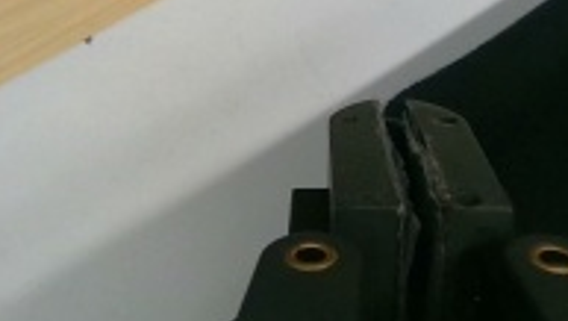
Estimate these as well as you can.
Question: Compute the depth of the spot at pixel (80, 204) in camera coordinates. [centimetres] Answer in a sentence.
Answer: Along the camera's viewing axis, the spot at pixel (80, 204) is 23.3 cm out.

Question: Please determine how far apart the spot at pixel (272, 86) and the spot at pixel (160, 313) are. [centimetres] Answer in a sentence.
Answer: Measured point to point, the spot at pixel (272, 86) and the spot at pixel (160, 313) are 9.4 cm apart.

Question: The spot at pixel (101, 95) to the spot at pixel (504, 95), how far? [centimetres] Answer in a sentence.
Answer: The estimated distance from the spot at pixel (504, 95) to the spot at pixel (101, 95) is 15.2 cm.

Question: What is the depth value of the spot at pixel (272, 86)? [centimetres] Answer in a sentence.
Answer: The spot at pixel (272, 86) sits 25.2 cm from the camera.

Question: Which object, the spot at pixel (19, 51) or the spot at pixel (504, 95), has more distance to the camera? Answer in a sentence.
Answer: Depth comparison of the spot at pixel (19, 51) and the spot at pixel (504, 95): the farther is the spot at pixel (19, 51).

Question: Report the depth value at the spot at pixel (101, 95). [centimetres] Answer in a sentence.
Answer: Judging by eye, the spot at pixel (101, 95) is 25.2 cm from the camera.

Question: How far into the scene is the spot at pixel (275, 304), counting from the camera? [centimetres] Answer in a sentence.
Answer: In this image, the depth of the spot at pixel (275, 304) is roughly 6.6 cm.

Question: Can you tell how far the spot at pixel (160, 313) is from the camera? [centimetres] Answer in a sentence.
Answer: Relative to the camera, the spot at pixel (160, 313) sits at a depth of 21.6 cm.

